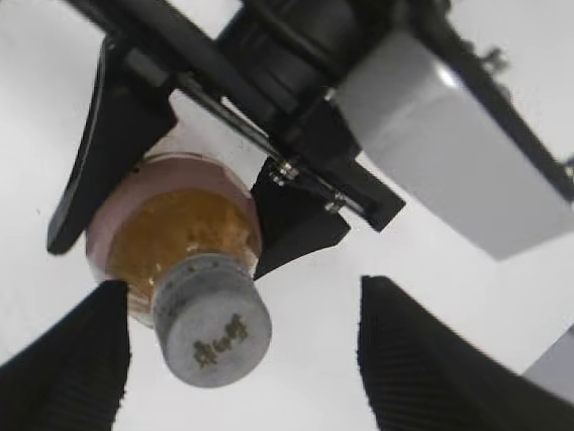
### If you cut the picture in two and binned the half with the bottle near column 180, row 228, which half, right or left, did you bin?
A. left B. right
A

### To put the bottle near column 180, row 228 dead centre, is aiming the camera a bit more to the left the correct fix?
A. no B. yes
B

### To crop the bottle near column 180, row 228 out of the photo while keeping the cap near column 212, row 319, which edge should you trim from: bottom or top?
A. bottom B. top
B

